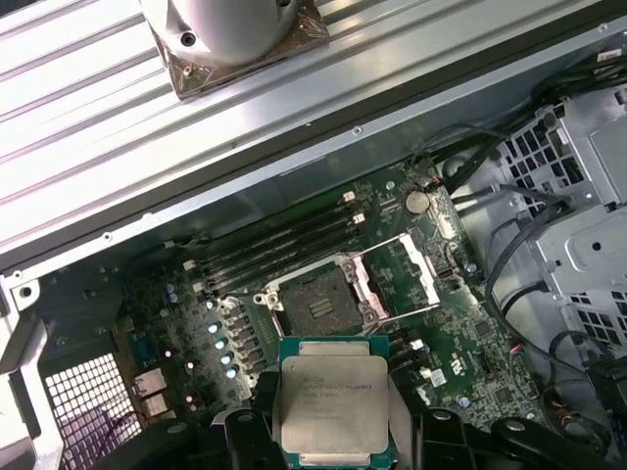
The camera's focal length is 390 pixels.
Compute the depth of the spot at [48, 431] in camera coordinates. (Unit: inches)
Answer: 8.1
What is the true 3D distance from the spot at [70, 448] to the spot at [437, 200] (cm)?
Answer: 32.0
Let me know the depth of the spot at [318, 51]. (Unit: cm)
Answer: 37.8
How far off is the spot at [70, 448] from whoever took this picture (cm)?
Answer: 22.4
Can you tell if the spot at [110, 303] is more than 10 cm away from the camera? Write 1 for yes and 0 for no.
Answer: 1
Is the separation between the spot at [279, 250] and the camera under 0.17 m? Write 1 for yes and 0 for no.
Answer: 0
